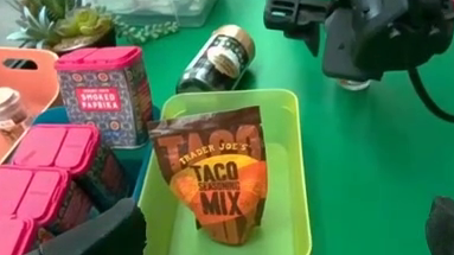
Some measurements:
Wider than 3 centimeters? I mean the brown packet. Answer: Yes
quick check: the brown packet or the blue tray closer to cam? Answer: The nearer one is the brown packet.
